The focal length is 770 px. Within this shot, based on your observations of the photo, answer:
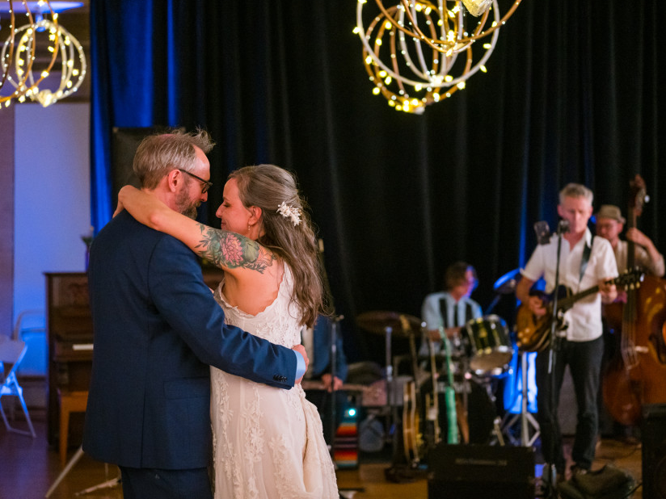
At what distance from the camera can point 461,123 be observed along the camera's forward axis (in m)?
6.70

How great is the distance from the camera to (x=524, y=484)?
4.23 m

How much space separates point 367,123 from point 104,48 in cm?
237

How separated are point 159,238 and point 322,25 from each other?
16.1 feet

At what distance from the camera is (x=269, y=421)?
225 centimetres

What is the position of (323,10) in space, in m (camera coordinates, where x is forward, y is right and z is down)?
(6.65, -0.08, -2.06)

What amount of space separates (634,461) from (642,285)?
1618 mm

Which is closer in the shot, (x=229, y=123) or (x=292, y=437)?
(x=292, y=437)

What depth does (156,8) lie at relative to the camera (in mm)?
6650

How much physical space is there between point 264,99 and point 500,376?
9.93 feet

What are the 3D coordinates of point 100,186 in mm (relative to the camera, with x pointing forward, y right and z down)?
(6727, -2015, -544)

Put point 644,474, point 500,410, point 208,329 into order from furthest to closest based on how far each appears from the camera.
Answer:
1. point 500,410
2. point 644,474
3. point 208,329

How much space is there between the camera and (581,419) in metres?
4.93

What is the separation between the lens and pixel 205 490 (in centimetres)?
221

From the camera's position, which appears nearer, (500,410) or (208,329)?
(208,329)

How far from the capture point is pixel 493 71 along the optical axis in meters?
6.72

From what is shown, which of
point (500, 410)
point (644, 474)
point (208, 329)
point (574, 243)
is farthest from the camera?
point (500, 410)

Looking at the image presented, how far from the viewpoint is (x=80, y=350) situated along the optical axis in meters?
5.84

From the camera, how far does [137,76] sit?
674 cm

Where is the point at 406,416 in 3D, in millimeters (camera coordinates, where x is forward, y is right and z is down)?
(5522, 523, 1192)

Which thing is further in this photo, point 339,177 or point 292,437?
point 339,177

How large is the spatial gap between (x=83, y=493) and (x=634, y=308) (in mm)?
3667

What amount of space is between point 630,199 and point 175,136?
3559 millimetres
